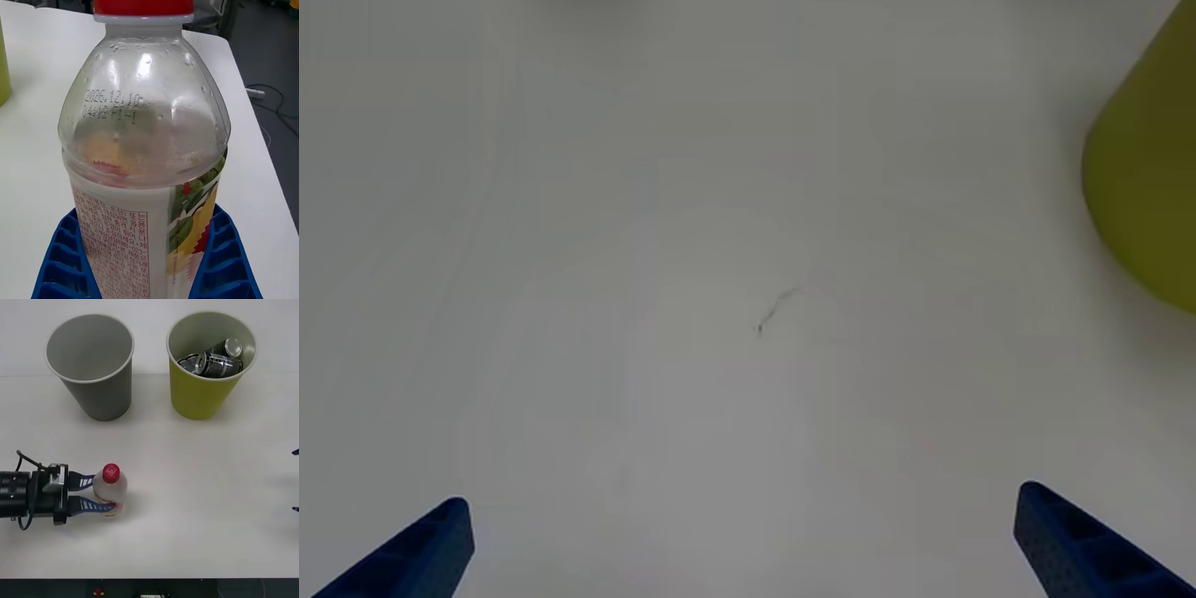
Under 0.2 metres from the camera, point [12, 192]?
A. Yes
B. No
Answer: B
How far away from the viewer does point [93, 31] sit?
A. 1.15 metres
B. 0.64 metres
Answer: B
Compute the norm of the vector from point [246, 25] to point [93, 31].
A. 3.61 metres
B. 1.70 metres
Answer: A
